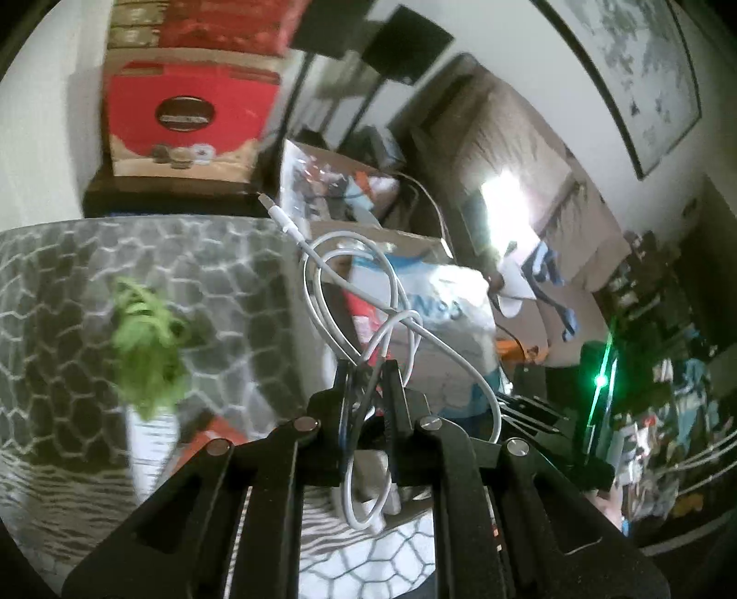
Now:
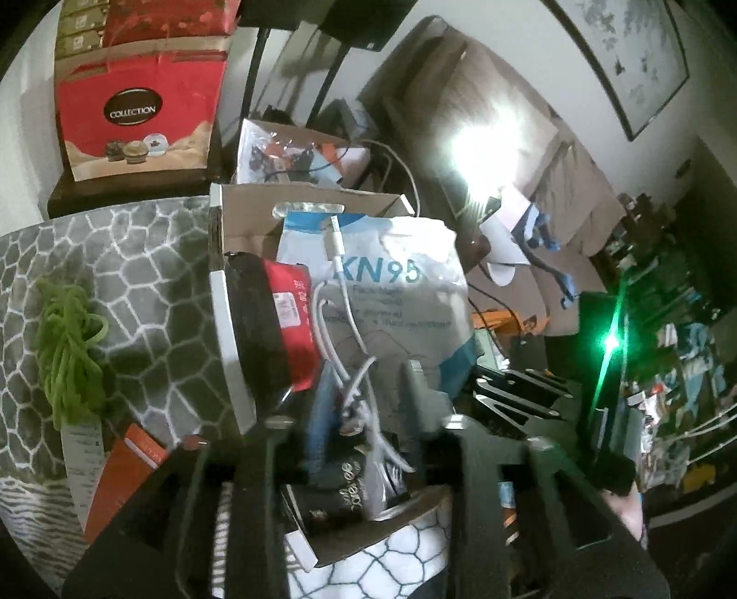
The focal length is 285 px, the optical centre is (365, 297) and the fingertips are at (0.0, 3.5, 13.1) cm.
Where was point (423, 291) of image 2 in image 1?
[462, 328]
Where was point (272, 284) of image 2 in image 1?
[351, 308]
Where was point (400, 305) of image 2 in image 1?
[444, 337]
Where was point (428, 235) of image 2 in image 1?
[469, 283]
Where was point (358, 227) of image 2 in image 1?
[412, 269]
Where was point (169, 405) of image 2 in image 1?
[248, 403]
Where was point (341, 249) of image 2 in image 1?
[397, 285]
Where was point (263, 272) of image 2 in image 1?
[343, 298]
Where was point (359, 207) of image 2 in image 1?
[408, 247]
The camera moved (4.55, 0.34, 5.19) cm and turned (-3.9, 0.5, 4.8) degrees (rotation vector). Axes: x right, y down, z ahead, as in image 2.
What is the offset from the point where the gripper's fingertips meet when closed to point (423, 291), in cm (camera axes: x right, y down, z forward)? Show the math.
Same point in image 1: (462, 328)
Lens distortion: too large to triangulate
Estimated depth ~ 22.3 cm
Right of the camera = (x - centre x) * depth / focal length = (423 - 365) * 22.3 / 285 = 4.5 cm
Down from the camera = (y - centre y) * depth / focal length = (291 - 297) * 22.3 / 285 = -0.5 cm
From the fingertips = (right, down, depth) - fingertips = (4.5, -0.5, 22.3) - (0.0, 3.5, 13.1) = (4.5, -4.0, 9.2) cm
Would closing now pinch that exact spot? no
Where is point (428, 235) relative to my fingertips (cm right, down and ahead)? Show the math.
Same point in image 1: (469, 283)
Lens distortion: too large to triangulate
Estimated depth ~ 24.2 cm
Right of the camera ~ 5.5 cm
Down from the camera ~ -5.4 cm
From the fingertips = (right, down, depth) - fingertips = (5.5, -5.4, 24.2) - (0.0, 3.5, 13.1) = (5.5, -8.9, 11.1) cm
Would closing now pinch that exact spot? no
